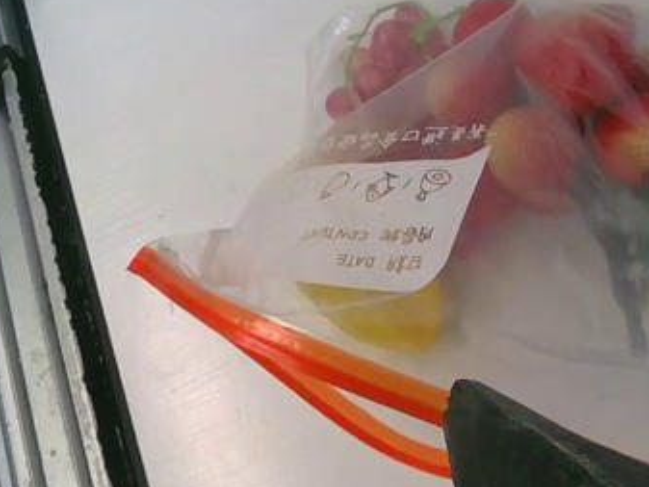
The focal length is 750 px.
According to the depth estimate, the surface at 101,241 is 453 mm from the camera.
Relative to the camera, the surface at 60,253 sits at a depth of 463 mm.
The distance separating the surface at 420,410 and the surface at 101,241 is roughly 289 mm.
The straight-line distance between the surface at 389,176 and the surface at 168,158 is 228 mm.
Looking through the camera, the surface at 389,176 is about 267 mm away.
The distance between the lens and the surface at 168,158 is 460 mm.
